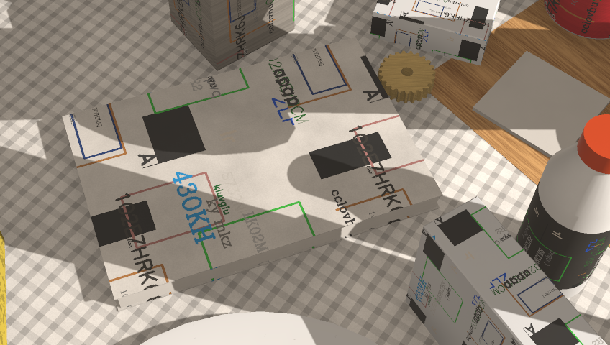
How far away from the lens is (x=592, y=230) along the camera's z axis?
1.640ft

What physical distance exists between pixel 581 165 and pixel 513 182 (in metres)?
0.14

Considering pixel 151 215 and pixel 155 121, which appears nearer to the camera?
pixel 151 215

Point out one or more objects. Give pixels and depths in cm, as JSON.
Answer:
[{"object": "gear", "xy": [406, 77], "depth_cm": 65.9}]

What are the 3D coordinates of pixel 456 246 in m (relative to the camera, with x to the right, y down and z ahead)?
(0.082, 0.040, 0.485)

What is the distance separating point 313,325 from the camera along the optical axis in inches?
21.34

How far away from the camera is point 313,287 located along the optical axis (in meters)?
0.57

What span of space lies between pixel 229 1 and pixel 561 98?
0.25 metres

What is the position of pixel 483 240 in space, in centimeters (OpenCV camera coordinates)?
(9.7, 3.7, 48.8)

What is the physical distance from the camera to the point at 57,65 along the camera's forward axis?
26.61 inches

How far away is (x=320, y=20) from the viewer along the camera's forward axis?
70.7 cm

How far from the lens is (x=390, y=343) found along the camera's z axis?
1.811 ft

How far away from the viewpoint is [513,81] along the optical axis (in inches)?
26.35

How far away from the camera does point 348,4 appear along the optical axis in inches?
28.25

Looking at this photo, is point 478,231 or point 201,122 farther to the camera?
point 201,122

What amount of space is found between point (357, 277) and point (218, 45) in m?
0.20

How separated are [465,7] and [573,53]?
93 mm

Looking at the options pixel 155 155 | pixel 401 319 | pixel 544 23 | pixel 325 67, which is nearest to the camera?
pixel 401 319
